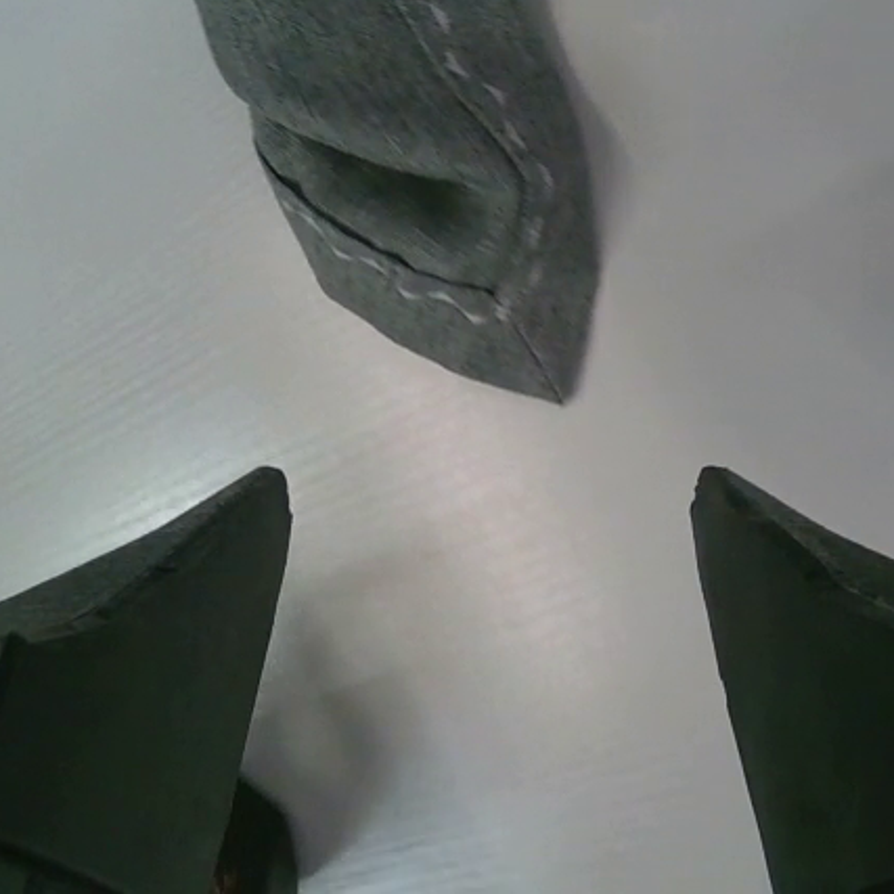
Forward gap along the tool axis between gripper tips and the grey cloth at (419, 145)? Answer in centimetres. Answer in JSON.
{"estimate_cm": 7}
